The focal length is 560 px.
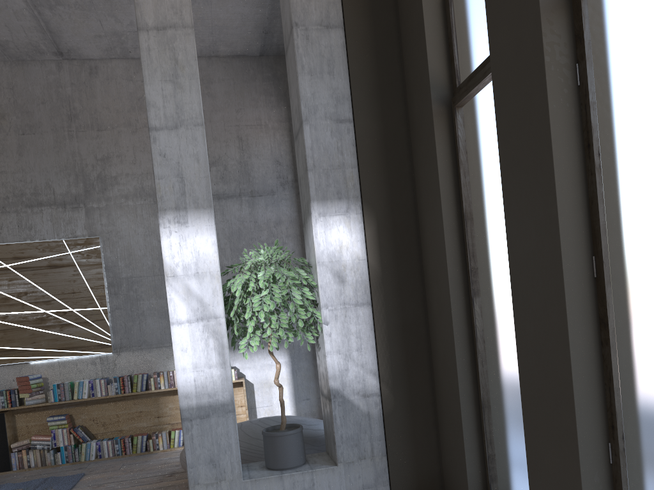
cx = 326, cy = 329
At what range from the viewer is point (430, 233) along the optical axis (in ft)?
13.9

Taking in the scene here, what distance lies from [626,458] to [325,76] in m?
3.39

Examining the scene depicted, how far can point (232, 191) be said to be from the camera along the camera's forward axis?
24.9ft

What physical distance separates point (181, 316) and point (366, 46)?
255 cm

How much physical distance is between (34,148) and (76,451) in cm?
388

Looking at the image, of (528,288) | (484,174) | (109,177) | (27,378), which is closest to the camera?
(528,288)

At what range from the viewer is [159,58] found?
4.12 metres

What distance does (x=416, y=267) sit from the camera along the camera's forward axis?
14.7 feet

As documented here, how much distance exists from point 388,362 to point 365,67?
2.33m

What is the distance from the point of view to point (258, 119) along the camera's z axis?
7624 mm

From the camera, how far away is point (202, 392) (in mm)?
4214

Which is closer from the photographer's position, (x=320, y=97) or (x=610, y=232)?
(x=610, y=232)

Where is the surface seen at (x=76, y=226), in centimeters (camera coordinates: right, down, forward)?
(-323, -132, 722)

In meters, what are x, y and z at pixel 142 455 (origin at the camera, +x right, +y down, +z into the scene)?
(-2.34, 1.60, 7.08)

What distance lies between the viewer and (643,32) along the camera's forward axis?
229 centimetres

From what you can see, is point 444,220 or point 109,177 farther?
point 109,177

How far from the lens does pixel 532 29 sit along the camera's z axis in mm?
2694

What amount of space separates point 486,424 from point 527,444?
845 mm

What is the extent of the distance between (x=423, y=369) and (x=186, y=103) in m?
2.73

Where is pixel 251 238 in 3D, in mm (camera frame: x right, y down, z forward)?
(-1022, -1241, 7629)

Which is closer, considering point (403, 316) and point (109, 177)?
point (403, 316)

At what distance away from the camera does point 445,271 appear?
4.05 m

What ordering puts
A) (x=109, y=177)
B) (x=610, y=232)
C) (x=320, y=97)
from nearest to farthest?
(x=610, y=232) < (x=320, y=97) < (x=109, y=177)
